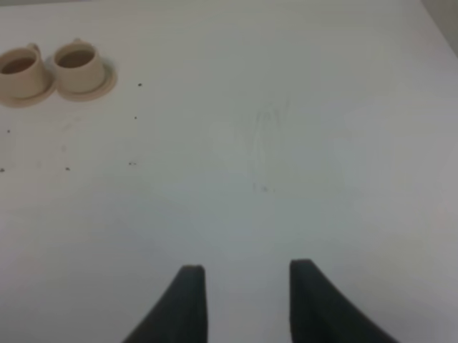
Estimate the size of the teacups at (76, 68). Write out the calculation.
Actual size ≈ 7.0 cm
Edges: (60, 47), (96, 96)
Apparent size = √((96 - 60)² + (96 - 47)²) = 61 px
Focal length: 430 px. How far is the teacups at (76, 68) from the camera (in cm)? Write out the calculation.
Depth = focal length × actual size / apparent size = 430 × 7.0 / 61 = 49.3 cm
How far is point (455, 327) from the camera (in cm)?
33.1
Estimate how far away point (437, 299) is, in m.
0.346
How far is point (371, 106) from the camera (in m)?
0.491
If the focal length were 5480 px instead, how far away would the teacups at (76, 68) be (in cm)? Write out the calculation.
Depth = focal length × actual size / apparent size = 5480 × 7.0 / 61 = 628.9 cm
